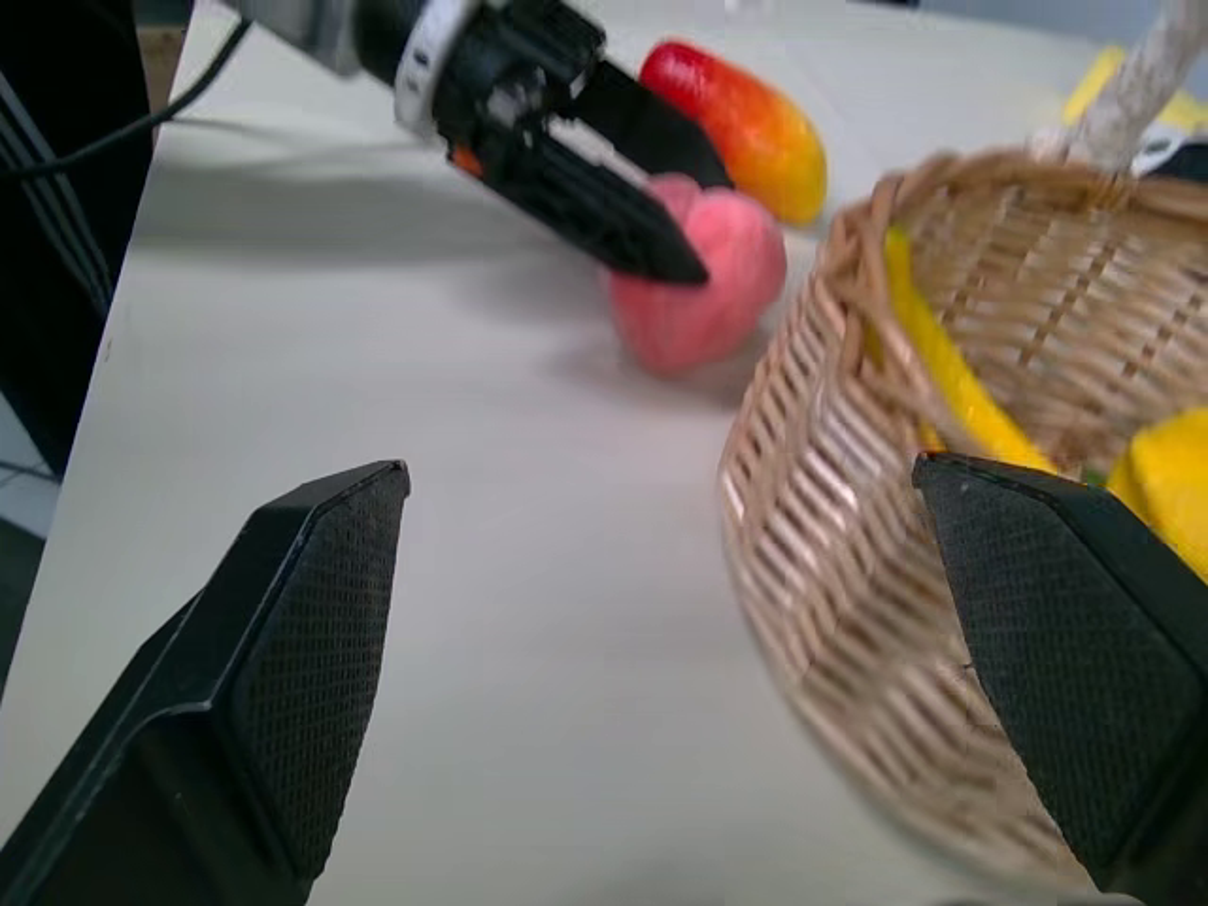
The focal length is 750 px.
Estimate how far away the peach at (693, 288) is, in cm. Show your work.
Real size ≈ 7.0 cm
Edges: (655, 375), (735, 193)
Size in the image = √((735 − 655)² + (375 − 193)²) = 199 px
Distance = focal length × real size / size in the image = 750 × 7.0 / 199 = 26.4 cm
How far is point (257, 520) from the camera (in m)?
0.075
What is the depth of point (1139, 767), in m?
0.063
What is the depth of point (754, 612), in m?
0.218
